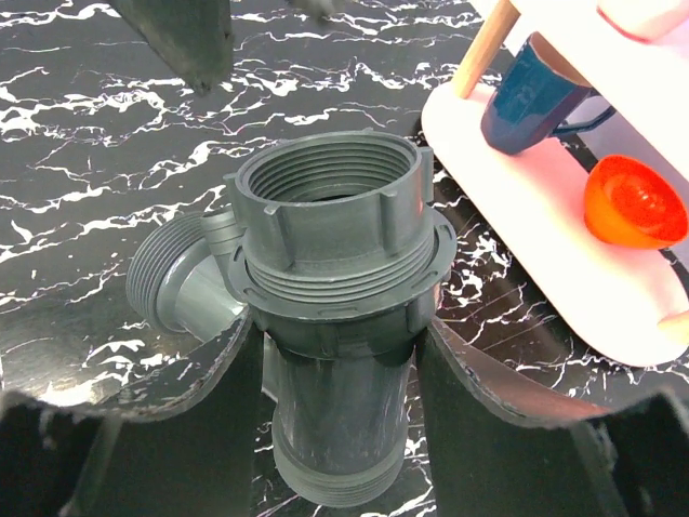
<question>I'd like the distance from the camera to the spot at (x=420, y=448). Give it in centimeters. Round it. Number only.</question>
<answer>33</answer>
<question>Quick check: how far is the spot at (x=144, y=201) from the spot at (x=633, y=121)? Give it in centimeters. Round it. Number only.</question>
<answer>39</answer>
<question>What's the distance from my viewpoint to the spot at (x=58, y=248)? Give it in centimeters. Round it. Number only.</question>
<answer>33</answer>
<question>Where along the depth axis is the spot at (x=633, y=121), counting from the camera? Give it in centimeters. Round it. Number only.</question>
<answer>30</answer>
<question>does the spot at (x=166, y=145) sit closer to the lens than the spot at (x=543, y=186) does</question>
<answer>Yes.</answer>
